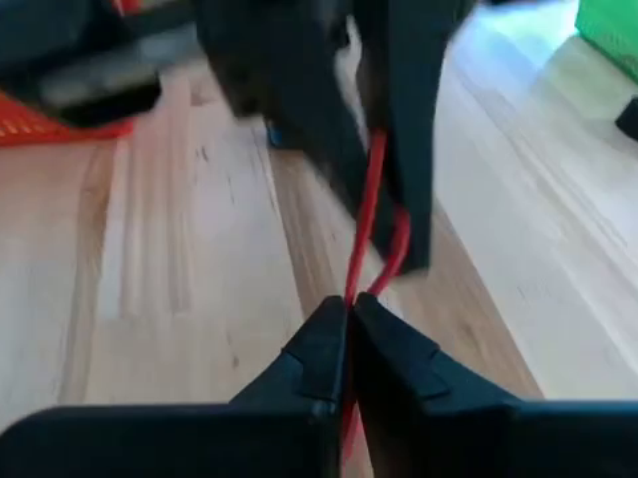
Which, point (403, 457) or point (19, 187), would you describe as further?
point (19, 187)

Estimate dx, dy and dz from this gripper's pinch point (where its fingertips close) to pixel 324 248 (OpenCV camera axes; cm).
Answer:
(-0.5, -1.4, 10.4)

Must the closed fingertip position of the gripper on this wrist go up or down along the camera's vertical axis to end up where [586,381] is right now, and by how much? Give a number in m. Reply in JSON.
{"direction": "down", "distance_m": 0.040}

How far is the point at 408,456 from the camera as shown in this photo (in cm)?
6.1

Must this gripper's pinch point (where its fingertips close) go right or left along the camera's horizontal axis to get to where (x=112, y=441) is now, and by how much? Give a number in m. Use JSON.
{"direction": "left", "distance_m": 0.025}

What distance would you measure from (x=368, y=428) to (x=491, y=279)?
5.67 inches

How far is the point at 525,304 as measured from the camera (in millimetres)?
199

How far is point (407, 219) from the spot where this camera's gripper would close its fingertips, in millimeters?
30

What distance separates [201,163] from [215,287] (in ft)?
0.28

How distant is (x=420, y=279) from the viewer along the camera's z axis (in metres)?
0.20

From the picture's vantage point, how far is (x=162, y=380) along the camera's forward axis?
0.546ft

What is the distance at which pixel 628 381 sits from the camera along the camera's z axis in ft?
0.58

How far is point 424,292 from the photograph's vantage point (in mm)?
200

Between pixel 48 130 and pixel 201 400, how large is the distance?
0.18m

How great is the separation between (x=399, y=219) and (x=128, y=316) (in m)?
0.13

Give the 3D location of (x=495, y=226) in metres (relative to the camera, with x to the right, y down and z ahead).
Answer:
(0.093, -0.007, 0.229)

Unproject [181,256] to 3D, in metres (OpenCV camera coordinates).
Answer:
(-0.066, 0.009, 0.204)

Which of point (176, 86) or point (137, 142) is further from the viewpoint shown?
point (176, 86)

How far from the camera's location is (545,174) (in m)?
0.26

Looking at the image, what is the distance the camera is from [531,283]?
207mm

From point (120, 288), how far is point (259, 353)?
0.234 ft

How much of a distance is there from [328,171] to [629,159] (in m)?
0.25

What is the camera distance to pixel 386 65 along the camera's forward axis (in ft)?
0.36

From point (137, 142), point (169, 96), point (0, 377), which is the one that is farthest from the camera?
point (169, 96)

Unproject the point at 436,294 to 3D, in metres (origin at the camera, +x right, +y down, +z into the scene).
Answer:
(0.054, 0.025, 0.200)

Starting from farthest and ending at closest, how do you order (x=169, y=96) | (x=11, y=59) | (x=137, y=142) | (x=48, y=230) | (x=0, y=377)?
(x=169, y=96)
(x=137, y=142)
(x=48, y=230)
(x=0, y=377)
(x=11, y=59)

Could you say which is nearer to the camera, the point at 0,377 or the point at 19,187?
the point at 0,377
